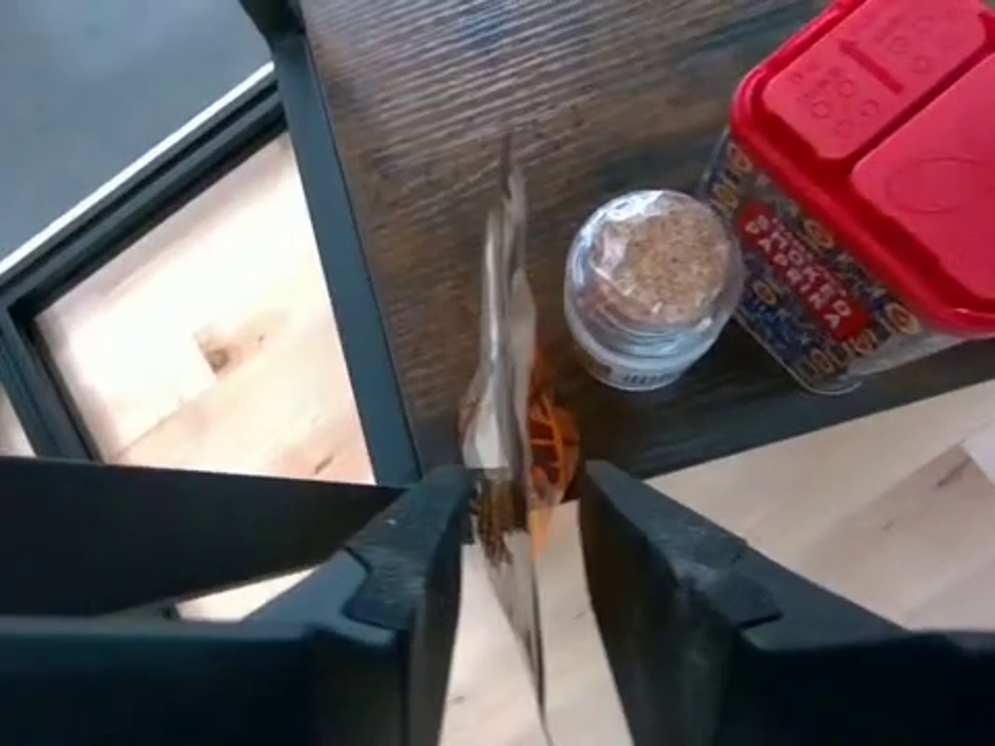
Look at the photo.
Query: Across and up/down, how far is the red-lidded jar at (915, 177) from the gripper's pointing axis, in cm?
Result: 7.1 to the right, 4.9 up
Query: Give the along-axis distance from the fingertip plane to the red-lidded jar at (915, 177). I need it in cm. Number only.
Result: 2.5
